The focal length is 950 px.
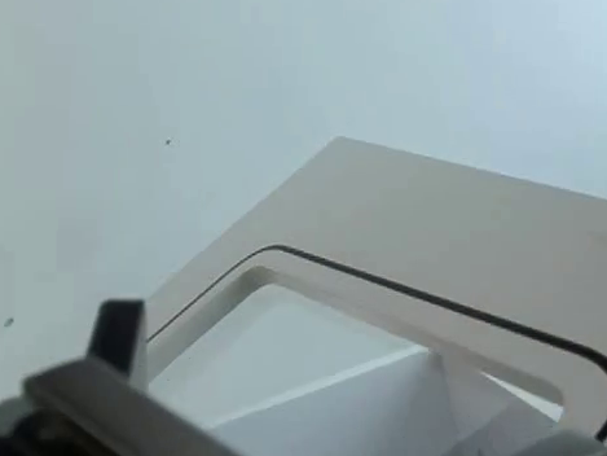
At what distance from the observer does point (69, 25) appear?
1.464 feet

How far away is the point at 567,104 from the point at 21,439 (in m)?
0.479

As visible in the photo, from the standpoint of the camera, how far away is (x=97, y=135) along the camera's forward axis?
46.1 cm

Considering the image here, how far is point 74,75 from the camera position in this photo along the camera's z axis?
0.452 m

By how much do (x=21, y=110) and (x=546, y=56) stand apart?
0.284 metres

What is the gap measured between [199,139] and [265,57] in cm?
5.3

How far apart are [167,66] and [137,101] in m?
0.023

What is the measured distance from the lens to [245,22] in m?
0.473

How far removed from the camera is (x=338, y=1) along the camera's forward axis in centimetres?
48.7

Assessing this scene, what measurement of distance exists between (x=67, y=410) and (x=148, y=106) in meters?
0.371

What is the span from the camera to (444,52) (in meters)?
0.511

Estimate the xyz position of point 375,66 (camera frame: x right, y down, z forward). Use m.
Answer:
(0.037, -0.085, 0.500)

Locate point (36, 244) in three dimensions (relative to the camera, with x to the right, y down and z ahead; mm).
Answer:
(-132, 8, 462)

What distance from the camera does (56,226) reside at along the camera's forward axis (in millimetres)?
463

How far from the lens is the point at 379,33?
19.59 inches

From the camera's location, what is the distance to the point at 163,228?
0.481 m

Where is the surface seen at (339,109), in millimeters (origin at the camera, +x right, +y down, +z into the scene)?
(18, -62, 498)
